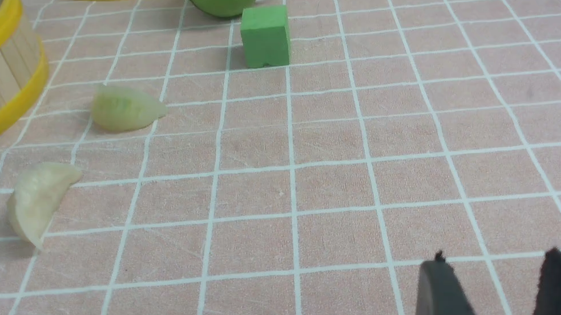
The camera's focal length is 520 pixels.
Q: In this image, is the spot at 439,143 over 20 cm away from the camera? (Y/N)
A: Y.
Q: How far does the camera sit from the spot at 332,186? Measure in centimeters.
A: It's 31.1 cm away.
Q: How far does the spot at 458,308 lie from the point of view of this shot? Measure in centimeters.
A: About 9.0 cm from the camera.
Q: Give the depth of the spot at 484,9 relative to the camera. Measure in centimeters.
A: Estimated at 45.5 cm.
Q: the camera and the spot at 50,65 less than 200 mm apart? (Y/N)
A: N.
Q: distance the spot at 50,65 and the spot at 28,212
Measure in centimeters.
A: The distance is about 19.0 cm.
